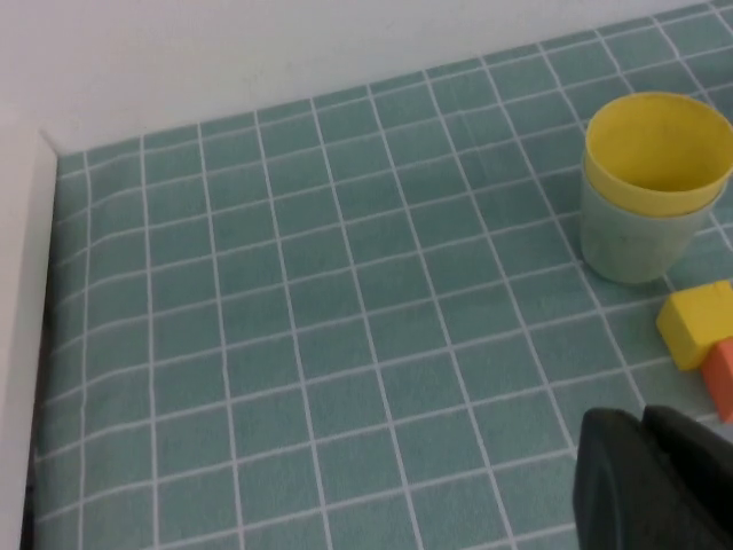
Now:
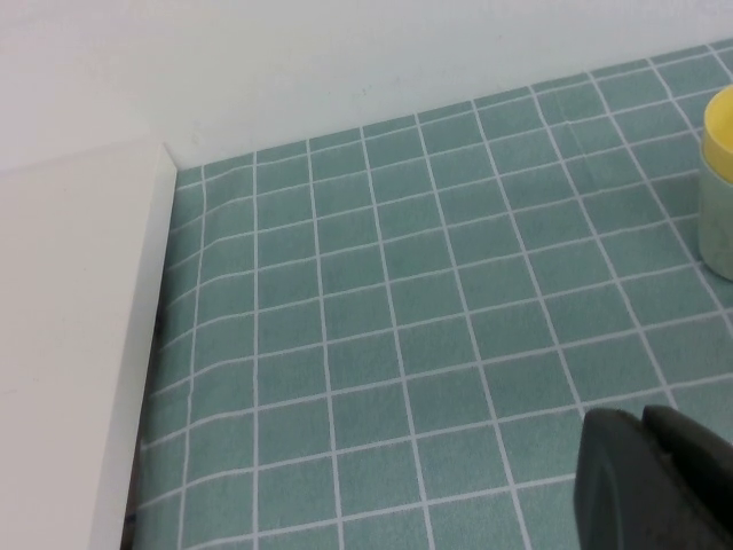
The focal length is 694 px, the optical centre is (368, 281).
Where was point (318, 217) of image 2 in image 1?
[213, 211]
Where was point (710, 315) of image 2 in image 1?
[589, 314]
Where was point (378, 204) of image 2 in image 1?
[275, 198]
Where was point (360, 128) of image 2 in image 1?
[254, 113]
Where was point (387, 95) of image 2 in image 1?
[282, 79]
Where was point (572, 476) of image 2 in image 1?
[461, 474]
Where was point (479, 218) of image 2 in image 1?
[376, 213]
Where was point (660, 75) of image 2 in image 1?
[549, 62]
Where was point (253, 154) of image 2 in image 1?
[140, 138]
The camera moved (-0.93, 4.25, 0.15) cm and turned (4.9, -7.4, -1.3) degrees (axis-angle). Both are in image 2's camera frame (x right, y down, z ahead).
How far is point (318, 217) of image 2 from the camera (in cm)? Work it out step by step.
In image 1: (213, 211)
Lens distortion: small
Corrected for the turn = (213, 211) rotated by (-4.9, 7.4, 1.3) degrees = (306, 269)
Disparity in y = 269 - 217 = 52 px
Pixels from centre = 269 - 281 = -12 px
Depth = (focal length × move down - pixels from centre × move ahead) / disparity = (694 × 4.25 - (-12) × 0.15) / 52 = (2949.5 - (-1.8)) / 52 = 2951.3 / 52 = 56.8 cm
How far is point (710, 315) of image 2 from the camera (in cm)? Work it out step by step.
In image 1: (589, 314)
Lens distortion: small
Corrected for the turn = (589, 314) rotated by (-4.9, 7.4, 1.3) degrees = (693, 384)
Disparity in y = 384 - 315 = 69 px
Pixels from centre = 384 - 281 = 103 px
Depth = (focal length × move down - pixels from centre × move ahead) / disparity = (694 × 4.25 - 103 × 0.15) / 69 = (2949.5 - 15.45) / 69 = 2934.05 / 69 = 42.5 cm
